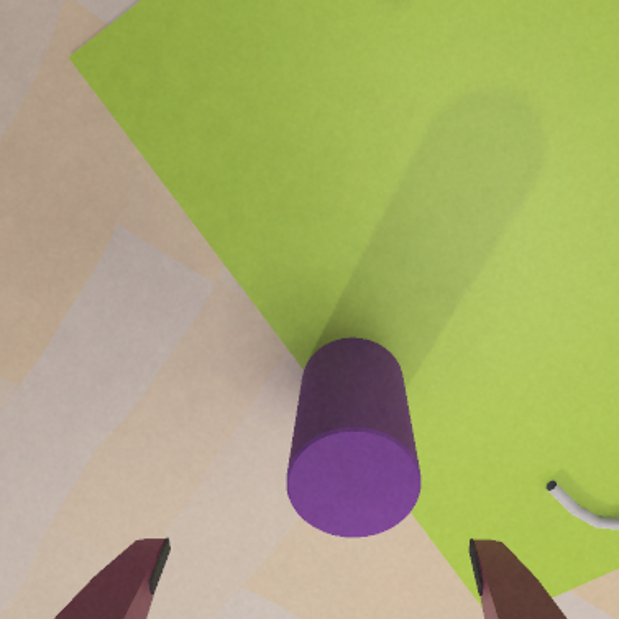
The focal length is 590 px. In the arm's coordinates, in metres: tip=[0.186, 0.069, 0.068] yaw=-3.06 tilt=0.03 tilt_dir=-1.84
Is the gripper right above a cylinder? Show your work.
Cylinder: pixel (353, 442)
Spot straight below the gripper: (323, 474)
Offset right in the picture ≈ 0.009 m
Offset up in the picture ≈ 0.012 m
Picture right, in the arm's axes = (cos(yaw), sin(yaw)) = (cos(-3.06), sin(-3.06)) = (-0.997, -0.082)
Picture up, in the arm's axes = (-sin(yaw), cos(yaw)) = (0.082, -0.997)
Move = offset right * picture right + offset up * picture up = 0.009 * (-0.997, -0.082) + 0.012 * (0.082, -0.997) = (-0.008, -0.013) m
Goal = tip + move = (0.186, 0.069) + (-0.008, -0.013) = (0.178, 0.056) m
Length of the move = sqrt((-0.008)^2 + (-0.013)^2) = 0.015 m
Lined up (within 0.02 m)? 0.015 < 0.02, so yes
